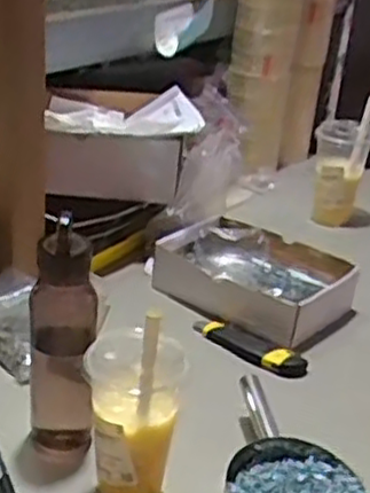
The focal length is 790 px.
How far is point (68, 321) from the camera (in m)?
0.776
